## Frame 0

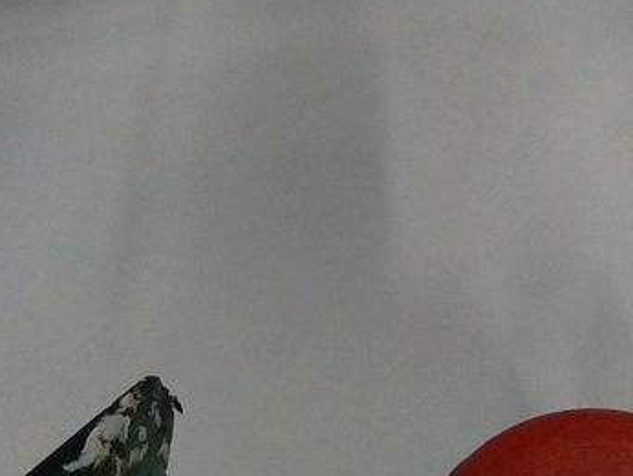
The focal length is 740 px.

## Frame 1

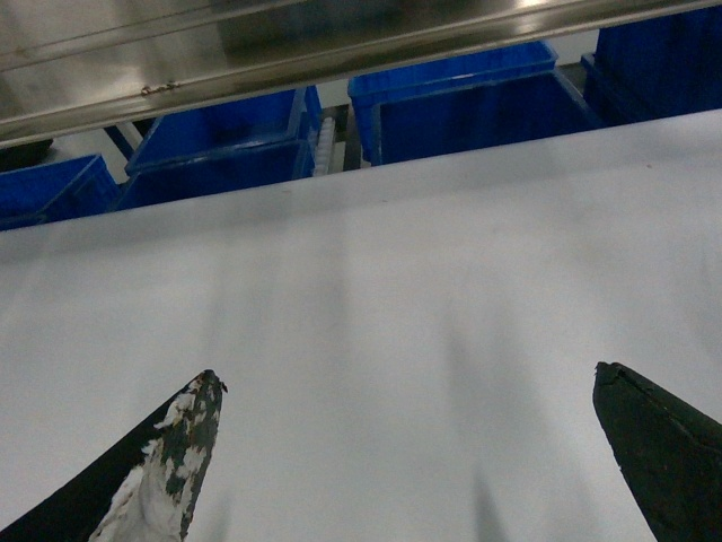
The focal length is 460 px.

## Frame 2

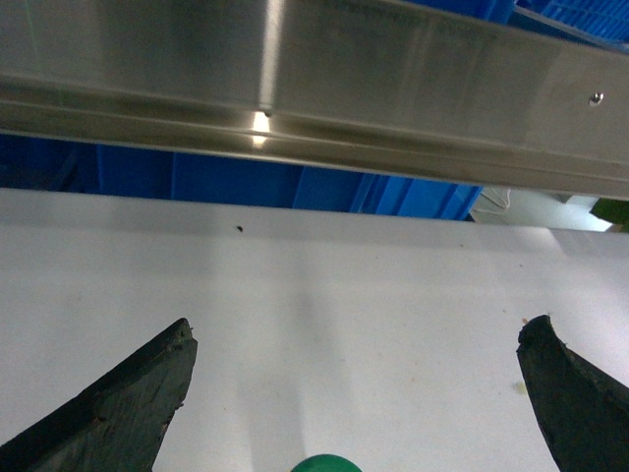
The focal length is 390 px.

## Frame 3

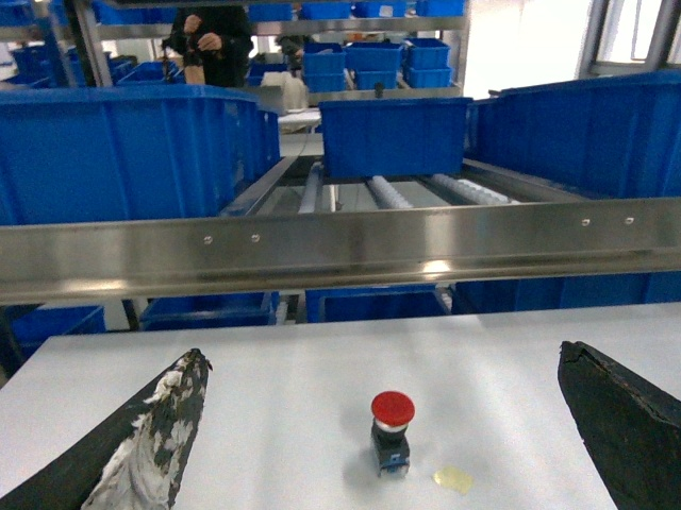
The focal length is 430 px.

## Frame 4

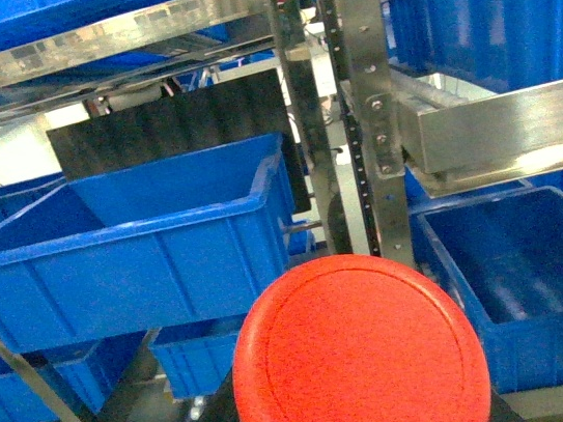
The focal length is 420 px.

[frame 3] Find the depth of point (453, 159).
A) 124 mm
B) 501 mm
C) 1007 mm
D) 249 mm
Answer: C)
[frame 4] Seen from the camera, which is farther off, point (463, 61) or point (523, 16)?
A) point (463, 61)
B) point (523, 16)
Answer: A)
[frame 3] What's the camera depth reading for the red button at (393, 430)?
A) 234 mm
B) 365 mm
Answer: B)
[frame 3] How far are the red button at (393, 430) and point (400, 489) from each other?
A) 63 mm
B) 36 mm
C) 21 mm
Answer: A)
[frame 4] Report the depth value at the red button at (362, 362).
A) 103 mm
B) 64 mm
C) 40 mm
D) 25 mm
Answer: B)
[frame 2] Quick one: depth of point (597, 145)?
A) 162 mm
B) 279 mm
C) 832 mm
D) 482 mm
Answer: B)
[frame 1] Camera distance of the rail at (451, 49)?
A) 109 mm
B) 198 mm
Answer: B)
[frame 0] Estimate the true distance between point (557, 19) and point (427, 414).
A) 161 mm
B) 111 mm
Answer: B)
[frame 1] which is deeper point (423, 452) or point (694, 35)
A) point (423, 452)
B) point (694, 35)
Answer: B)
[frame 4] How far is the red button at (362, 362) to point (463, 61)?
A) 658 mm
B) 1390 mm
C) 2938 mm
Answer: A)
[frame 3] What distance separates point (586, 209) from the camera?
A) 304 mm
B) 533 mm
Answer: B)
